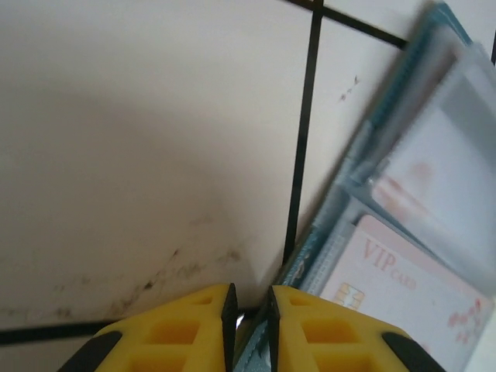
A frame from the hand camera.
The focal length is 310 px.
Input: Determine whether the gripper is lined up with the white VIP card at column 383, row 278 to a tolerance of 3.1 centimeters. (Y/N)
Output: N.
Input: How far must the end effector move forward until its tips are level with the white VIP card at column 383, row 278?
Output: 1.2 centimeters in the pointing direction.
